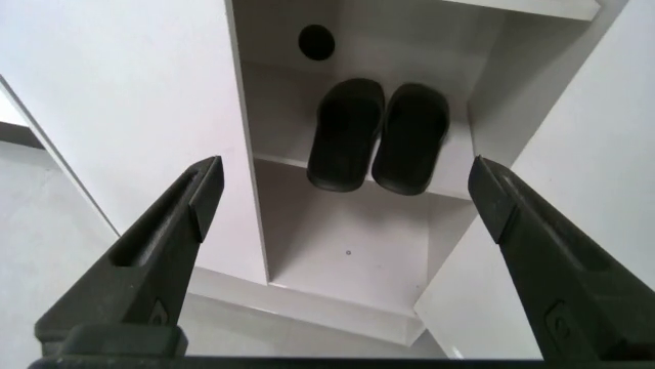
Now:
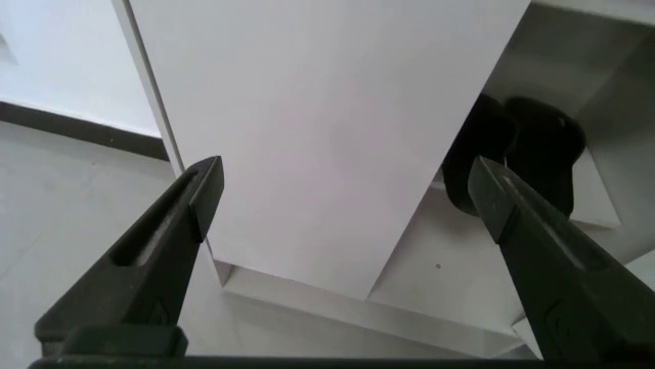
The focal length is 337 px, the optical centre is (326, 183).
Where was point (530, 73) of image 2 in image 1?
[416, 59]
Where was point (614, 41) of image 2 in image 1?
[481, 24]
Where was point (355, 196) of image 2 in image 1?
hidden
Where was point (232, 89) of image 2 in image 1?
[70, 76]
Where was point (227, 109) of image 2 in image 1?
[74, 95]
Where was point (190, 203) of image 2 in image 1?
on the gripper
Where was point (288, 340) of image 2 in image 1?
[212, 329]
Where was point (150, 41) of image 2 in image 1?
out of view
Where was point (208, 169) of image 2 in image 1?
on the gripper
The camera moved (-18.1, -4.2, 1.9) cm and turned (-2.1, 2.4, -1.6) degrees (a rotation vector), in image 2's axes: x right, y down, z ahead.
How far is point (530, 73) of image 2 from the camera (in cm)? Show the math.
Same point in image 1: (416, 59)
Lens distortion: small
Corrected for the turn = (416, 59) rotated by (2.1, -2.4, 1.6) degrees = (406, 49)
Disparity in x = 406 − 530 = -124 px
Pixels from centre = 406 − 326 = 80 px
Depth = (focal length × move right − pixels from centre × move ahead) / disparity = (337 × (-18.1) − 80 × 1.9) / (-124) = (-6099.7 − 152) / (-124) = -6251.7 / (-124) = 50.4 cm
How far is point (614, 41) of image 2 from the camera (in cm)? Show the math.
Same point in image 1: (481, 24)
Lens distortion: small
Corrected for the turn = (481, 24) rotated by (2.1, -2.4, 1.6) degrees = (471, 16)
Disparity in x = 471 − 614 = -143 px
Pixels from centre = 471 − 326 = 145 px
Depth = (focal length × move right − pixels from centre × move ahead) / disparity = (337 × (-18.1) − 145 × 1.9) / (-143) = (-6099.7 − 275.5) / (-143) = -6375.2 / (-143) = 44.6 cm
